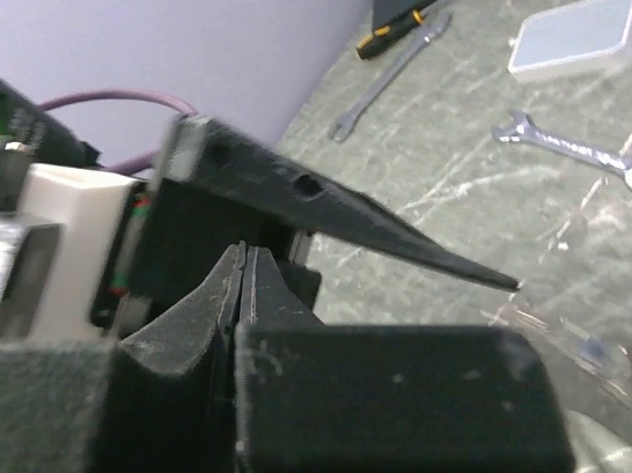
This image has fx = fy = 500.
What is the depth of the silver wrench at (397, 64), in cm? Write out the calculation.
True size ≈ 22.5 cm
Edges: (331, 138), (445, 13)
Size in pixels = √((445 - 331)² + (138 - 13)²) = 169 px
Distance from the camera = focal length × true size / size in pixels = 500 × 22.5 / 169 = 66.6 cm
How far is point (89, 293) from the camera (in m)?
0.16
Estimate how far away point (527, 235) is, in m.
0.43
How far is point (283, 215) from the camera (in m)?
0.17
